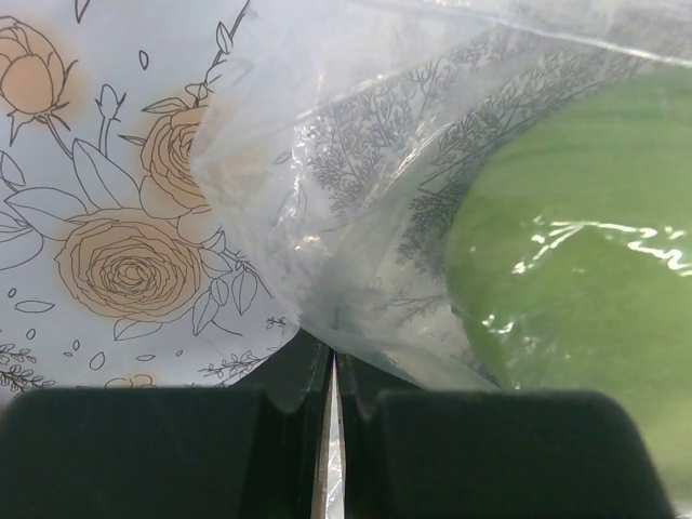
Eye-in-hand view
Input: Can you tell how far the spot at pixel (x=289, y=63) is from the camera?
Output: About 10.2 cm
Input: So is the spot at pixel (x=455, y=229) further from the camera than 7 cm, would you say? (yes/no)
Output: Yes
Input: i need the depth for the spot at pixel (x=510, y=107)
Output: About 12.2 cm
